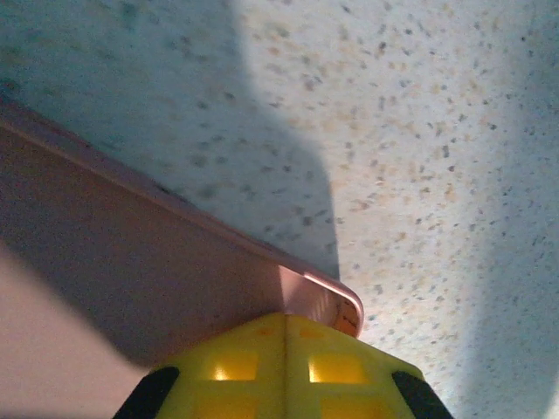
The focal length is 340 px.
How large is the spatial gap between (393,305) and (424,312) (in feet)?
0.07

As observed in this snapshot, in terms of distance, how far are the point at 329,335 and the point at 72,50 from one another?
7.5 cm

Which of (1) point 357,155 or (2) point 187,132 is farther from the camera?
(1) point 357,155

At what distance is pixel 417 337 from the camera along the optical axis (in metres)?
0.14

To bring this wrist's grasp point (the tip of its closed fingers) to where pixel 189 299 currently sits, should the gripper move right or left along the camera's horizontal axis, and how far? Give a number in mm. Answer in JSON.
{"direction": "left", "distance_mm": 22}

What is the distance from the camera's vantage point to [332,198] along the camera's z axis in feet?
0.31

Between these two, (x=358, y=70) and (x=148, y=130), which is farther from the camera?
(x=358, y=70)

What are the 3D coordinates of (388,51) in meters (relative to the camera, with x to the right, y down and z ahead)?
(0.029, -0.043, 0.091)

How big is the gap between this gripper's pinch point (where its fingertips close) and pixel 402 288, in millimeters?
52

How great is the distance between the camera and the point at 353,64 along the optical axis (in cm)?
8.6

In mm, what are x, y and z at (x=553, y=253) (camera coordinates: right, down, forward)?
(152, 25, 187)

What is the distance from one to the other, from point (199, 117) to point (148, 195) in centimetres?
1.9

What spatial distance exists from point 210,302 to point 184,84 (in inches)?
1.93

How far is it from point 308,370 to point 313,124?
0.06 meters

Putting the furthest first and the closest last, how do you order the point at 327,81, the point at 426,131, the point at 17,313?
the point at 426,131 → the point at 327,81 → the point at 17,313

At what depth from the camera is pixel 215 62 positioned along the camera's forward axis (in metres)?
0.07

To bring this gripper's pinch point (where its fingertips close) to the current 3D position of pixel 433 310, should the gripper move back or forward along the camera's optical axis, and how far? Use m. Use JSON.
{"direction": "forward", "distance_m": 0.043}

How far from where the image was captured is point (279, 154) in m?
0.08

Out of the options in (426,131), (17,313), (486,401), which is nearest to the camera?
(17,313)

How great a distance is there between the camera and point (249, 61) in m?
0.07

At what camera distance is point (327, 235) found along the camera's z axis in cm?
9.6

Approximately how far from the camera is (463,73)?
4.32 inches

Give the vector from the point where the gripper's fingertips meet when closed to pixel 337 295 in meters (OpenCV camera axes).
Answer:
(0.016, -0.009, 0.007)

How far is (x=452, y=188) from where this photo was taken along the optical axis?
0.12 metres

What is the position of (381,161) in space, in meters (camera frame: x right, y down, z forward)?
(0.030, -0.014, 0.100)

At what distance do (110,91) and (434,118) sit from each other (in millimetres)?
93
